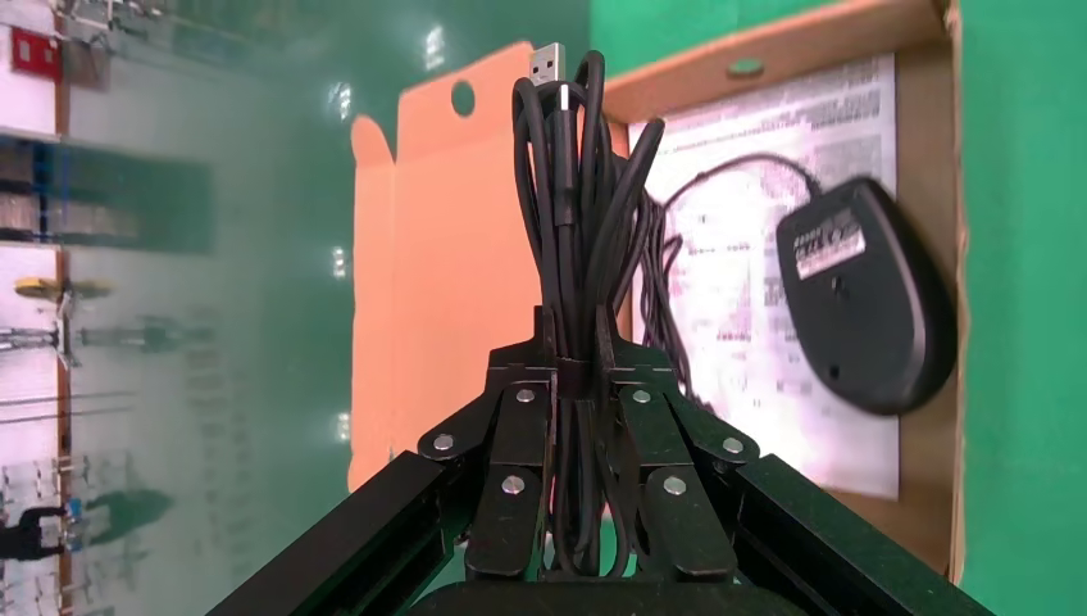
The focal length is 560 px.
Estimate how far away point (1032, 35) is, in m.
0.219
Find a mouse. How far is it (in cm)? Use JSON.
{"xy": [862, 295], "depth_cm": 24.7}
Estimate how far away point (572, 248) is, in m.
0.153
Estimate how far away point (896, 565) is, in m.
0.083
